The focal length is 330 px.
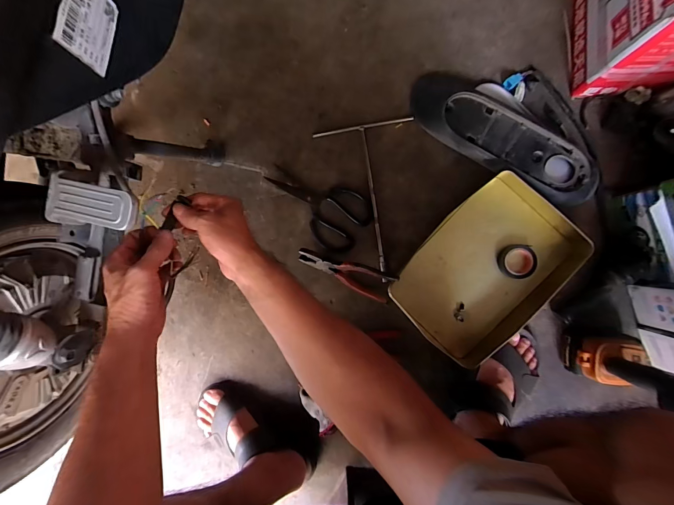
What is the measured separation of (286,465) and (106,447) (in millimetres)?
386

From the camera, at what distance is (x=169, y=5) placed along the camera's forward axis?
17.67 inches

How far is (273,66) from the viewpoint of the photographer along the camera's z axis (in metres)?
0.655

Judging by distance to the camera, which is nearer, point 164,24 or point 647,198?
point 164,24

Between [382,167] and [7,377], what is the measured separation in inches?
24.91

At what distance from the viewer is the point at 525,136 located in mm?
593

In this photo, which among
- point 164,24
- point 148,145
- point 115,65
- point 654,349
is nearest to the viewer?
point 115,65

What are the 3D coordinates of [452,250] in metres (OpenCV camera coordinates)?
(0.224, -0.003, 0.641)

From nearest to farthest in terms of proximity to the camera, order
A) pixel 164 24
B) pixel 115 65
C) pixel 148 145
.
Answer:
pixel 115 65 → pixel 164 24 → pixel 148 145

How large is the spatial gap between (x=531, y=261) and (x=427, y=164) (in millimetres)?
266

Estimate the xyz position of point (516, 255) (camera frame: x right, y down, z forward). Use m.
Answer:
(0.342, 0.005, 0.627)

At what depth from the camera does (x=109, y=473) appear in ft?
0.888

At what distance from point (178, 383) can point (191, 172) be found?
17.18 inches

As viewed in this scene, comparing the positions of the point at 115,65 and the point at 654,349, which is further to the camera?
the point at 654,349

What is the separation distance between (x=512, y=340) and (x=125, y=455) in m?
0.590

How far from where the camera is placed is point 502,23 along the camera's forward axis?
2.101ft

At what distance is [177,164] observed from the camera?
2.219 feet

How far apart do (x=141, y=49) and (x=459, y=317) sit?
65.0 cm

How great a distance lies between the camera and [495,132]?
1.948ft

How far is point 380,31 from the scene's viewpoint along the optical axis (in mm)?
647

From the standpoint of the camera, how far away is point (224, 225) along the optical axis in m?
0.375

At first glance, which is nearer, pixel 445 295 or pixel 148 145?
pixel 148 145

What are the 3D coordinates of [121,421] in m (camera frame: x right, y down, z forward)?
(-0.193, 0.151, 0.295)
